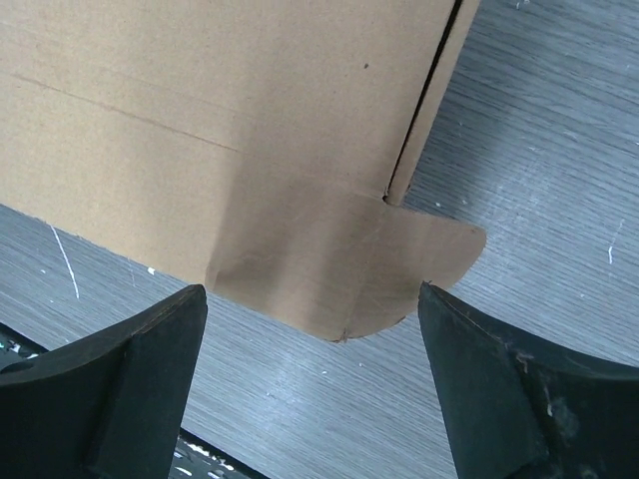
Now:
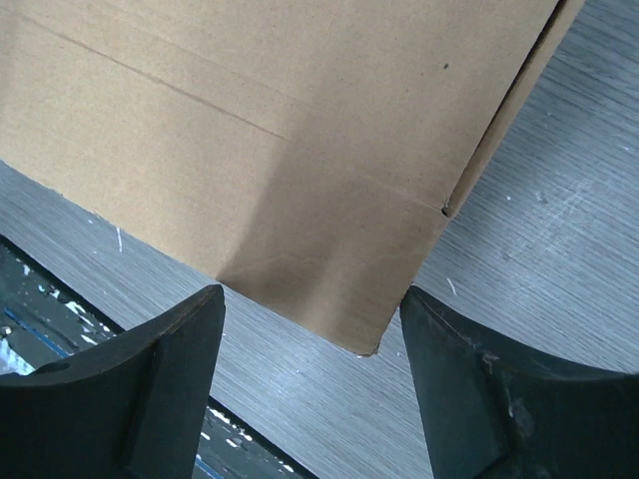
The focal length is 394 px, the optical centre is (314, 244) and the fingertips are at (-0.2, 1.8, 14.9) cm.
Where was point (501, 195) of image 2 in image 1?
[430, 202]
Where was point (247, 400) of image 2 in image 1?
[222, 430]
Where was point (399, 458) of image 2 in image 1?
[377, 466]
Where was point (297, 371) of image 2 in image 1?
[267, 394]
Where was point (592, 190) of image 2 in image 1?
[510, 189]
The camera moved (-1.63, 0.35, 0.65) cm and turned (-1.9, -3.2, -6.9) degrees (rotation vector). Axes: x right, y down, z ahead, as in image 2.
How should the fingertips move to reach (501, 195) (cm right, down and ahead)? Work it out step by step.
In image 1: (430, 202)
Lens distortion: small
With the camera's turn undone = (430, 202) rotated by (1.9, 3.2, 6.9) degrees = (460, 204)
Parallax in x = 460 - 501 = -41 px
Pixels from centre = 460 - 314 = 146 px
Depth = (focal length × move right - pixels from centre × move ahead) / parallax = (394 × (-1.63) - 146 × 0.65) / (-41) = (-642.22 - 94.9) / (-41) = -737.12 / (-41) = 18.0 cm
Right of the camera ≈ 8.7 cm
Down from the camera ≈ -2.3 cm
From the fingertips = (right, down, depth) - fingertips = (8.7, -2.3, 18.0) - (-0.2, 1.8, 14.9) = (8.9, -4.1, 3.1) cm
Would closing now pinch that exact spot? no
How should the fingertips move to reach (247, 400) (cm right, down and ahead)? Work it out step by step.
In image 1: (222, 430)
Lens distortion: small
With the camera's turn undone = (222, 430) rotated by (1.9, 3.2, 6.9) degrees = (226, 401)
Parallax in x = 226 - 247 = -21 px
Pixels from centre = 226 - 314 = -88 px
Depth = (focal length × move right - pixels from centre × move ahead) / parallax = (394 × (-1.63) - (-88) × 0.65) / (-21) = (-642.22 - (-57.2)) / (-21) = -585.02 / (-21) = 27.9 cm
Right of the camera ≈ -4.8 cm
Down from the camera ≈ 11.2 cm
From the fingertips = (right, down, depth) - fingertips = (-4.8, 11.2, 27.9) - (-0.2, 1.8, 14.9) = (-4.6, 9.4, 13.0) cm
Would closing now pinch that exact spot? no
